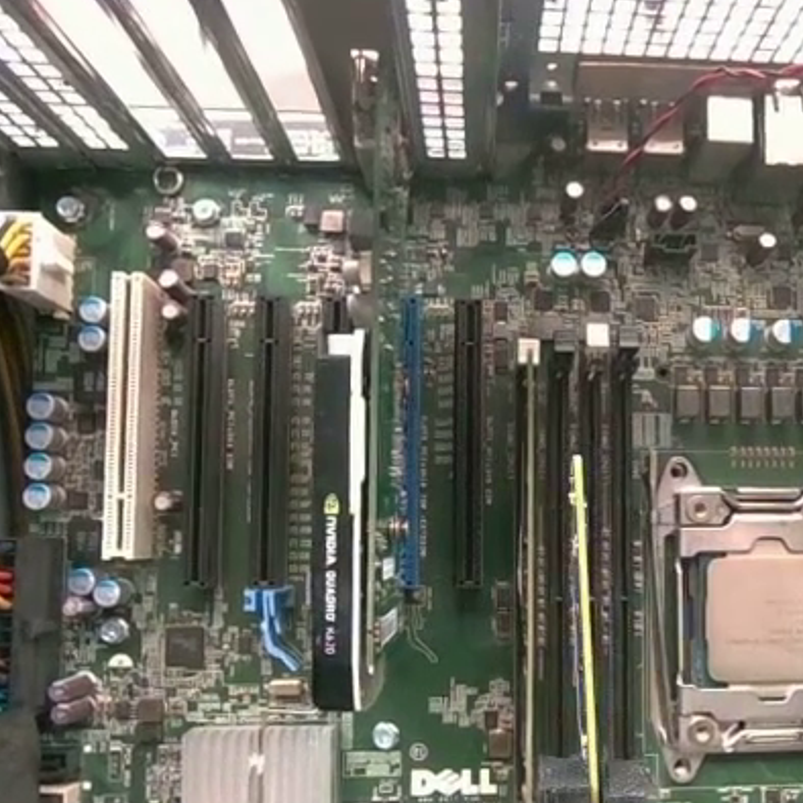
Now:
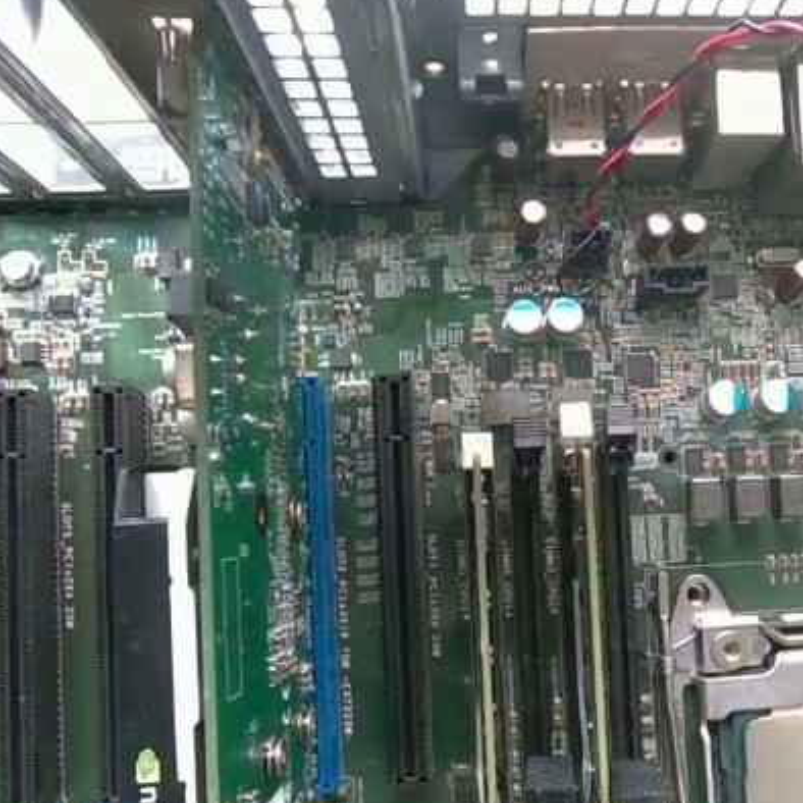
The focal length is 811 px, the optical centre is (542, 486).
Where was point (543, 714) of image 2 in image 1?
[563, 549]
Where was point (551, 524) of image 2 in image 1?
[575, 414]
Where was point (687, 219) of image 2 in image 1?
[684, 200]
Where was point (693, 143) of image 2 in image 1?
[691, 147]
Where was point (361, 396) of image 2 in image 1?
[444, 315]
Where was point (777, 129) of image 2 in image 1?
[749, 139]
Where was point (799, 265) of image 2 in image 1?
[762, 238]
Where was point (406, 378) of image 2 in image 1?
[478, 302]
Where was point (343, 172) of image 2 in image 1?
[442, 154]
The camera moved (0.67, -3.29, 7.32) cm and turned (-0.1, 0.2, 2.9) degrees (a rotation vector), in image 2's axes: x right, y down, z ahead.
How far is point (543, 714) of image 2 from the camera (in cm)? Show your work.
In image 1: (563, 549)
Lens distortion: small
With the camera's turn undone = (563, 549) rotated by (0.1, -0.2, -2.9) degrees = (563, 546)
Parallax in y = 546 - 714 = -168 px
Pixels from centre = 546 - 486 = 60 px
Depth = (focal length · move down - pixels from centre · move ahead) / parallax = (811 · (-3.29) - 60 · 7.32) / (-168) = (-2668.19 - 439.2) / (-168) = -3107.39 / (-168) = 18.5 cm
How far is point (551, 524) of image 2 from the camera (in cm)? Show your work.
In image 1: (575, 414)
Lens distortion: small
With the camera's turn undone = (575, 414) rotated by (0.1, -0.2, -2.9) degrees = (568, 411)
Parallax in y = 411 - 524 = -113 px
Pixels from centre = 411 - 486 = -75 px
Depth = (focal length · move down - pixels from centre · move ahead) / parallax = (811 · (-3.29) - (-75) · 7.32) / (-113) = (-2668.19 - (-549)) / (-113) = -2119.19 / (-113) = 18.8 cm
